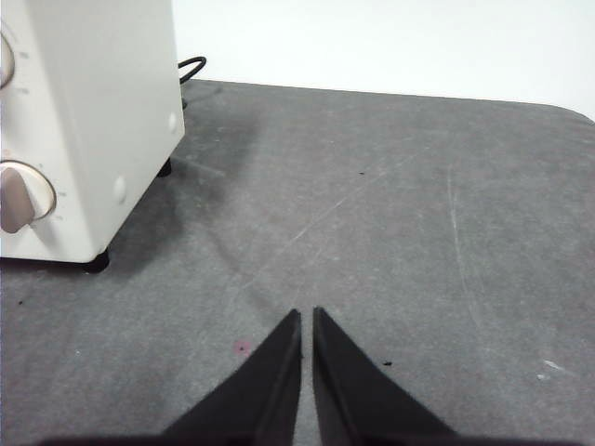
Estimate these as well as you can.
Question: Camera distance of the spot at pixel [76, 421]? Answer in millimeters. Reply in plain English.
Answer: From where the picture was taken, the spot at pixel [76, 421] is about 209 mm away.

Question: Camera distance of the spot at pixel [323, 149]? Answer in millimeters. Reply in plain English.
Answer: From where the picture was taken, the spot at pixel [323, 149] is about 495 mm away.

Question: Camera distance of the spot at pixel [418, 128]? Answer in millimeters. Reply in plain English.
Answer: From where the picture was taken, the spot at pixel [418, 128] is about 567 mm away.

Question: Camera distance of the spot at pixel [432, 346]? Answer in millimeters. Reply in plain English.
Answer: From where the picture was taken, the spot at pixel [432, 346] is about 264 mm away.

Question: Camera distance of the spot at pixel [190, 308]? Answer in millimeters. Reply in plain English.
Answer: From where the picture was taken, the spot at pixel [190, 308] is about 276 mm away.

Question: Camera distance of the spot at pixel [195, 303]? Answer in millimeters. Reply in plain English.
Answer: From where the picture was taken, the spot at pixel [195, 303] is about 280 mm away.

